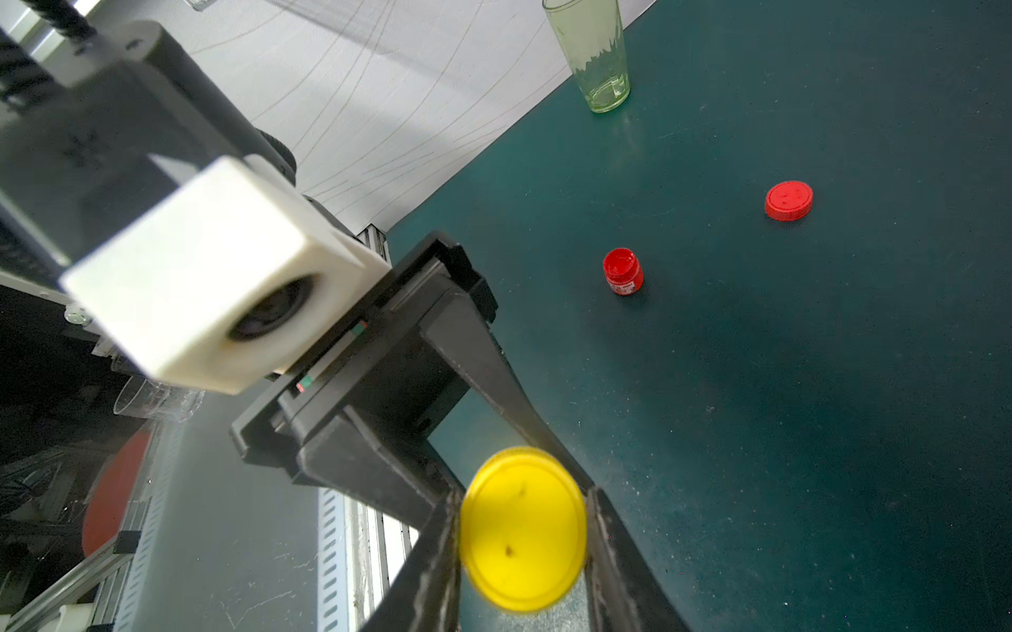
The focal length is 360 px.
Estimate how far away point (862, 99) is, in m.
0.335
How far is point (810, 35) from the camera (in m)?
0.398
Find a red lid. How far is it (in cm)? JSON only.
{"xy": [788, 198], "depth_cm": 30.8}
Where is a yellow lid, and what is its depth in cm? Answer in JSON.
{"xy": [522, 510], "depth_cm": 8.5}
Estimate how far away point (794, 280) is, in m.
0.289
